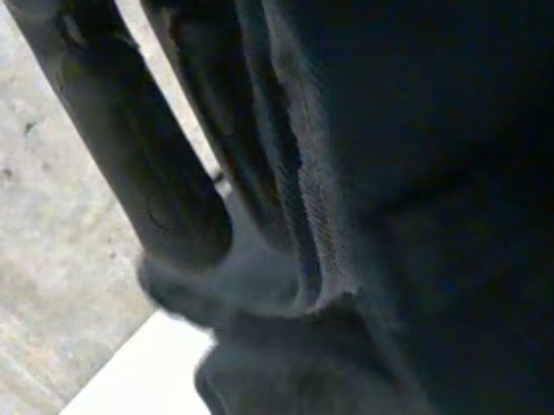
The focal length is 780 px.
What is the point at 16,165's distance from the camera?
621 mm

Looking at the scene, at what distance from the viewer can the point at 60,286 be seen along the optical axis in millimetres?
620

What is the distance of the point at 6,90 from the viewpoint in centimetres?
62.7

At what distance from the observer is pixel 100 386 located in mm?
568
